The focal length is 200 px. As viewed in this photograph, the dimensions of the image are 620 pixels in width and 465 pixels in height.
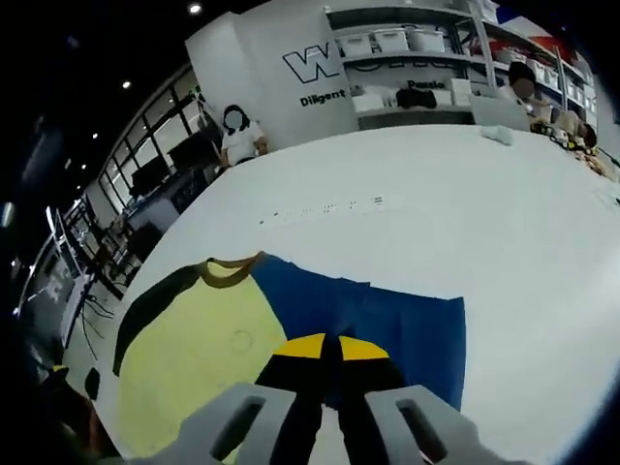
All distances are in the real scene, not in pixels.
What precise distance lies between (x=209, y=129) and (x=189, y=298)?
2384 millimetres

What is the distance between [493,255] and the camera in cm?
19.5

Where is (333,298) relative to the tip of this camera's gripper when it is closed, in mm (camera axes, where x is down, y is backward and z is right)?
(6, -93, 2)

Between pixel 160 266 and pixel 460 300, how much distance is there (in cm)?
62.2

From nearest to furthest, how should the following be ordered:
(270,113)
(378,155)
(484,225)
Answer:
1. (484,225)
2. (378,155)
3. (270,113)

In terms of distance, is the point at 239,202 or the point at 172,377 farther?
the point at 239,202

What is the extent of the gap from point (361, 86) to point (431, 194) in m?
1.92

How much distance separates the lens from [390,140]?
586 mm

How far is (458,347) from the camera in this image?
0.440 feet

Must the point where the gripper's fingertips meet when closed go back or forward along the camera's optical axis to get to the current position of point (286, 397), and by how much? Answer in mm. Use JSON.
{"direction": "back", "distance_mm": 73}

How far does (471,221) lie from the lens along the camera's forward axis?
0.25 metres

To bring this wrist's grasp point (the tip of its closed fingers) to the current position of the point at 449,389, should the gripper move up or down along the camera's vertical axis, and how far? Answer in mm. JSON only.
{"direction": "down", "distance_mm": 61}

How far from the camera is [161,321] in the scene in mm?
263

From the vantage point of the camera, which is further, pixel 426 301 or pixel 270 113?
pixel 270 113

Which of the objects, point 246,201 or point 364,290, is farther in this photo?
point 246,201

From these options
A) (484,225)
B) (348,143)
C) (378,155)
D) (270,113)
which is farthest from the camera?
(270,113)

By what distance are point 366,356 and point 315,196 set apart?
370 mm

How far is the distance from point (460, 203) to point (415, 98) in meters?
1.72

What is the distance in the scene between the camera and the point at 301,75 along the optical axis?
5.724 feet

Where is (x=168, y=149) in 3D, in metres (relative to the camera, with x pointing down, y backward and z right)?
(-1.782, -2.751, -2.910)

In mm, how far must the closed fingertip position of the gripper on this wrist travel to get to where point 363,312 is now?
77

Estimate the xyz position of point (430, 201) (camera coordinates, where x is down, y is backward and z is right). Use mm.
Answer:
(-71, -306, 183)

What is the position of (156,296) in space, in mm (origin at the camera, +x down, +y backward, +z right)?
(106, -299, -329)

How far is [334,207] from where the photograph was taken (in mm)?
366

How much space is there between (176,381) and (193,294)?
15.2 centimetres

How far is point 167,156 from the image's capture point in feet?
9.31

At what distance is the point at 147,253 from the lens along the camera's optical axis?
1767 millimetres
